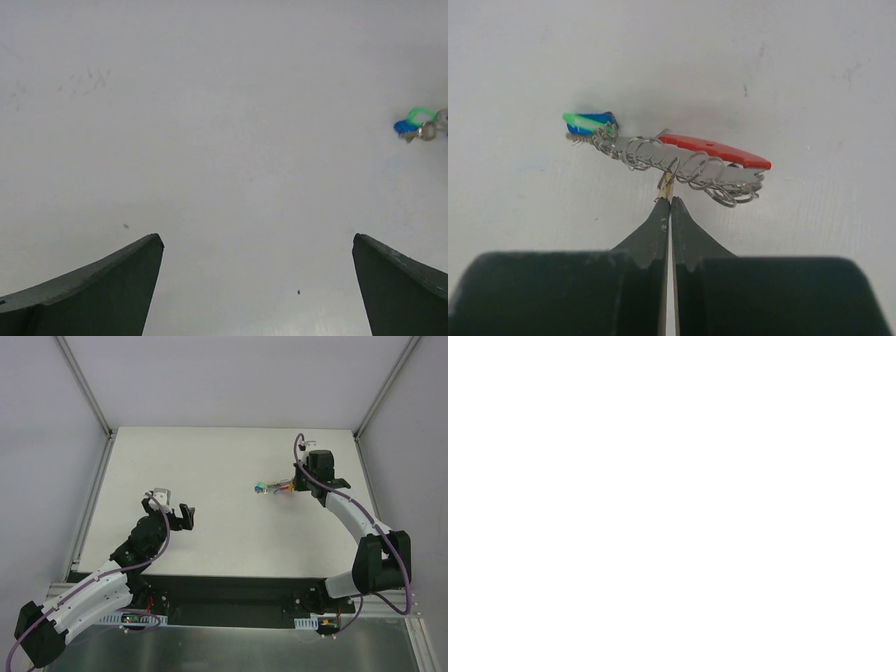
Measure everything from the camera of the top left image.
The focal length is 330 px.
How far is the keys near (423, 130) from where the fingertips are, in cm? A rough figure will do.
36
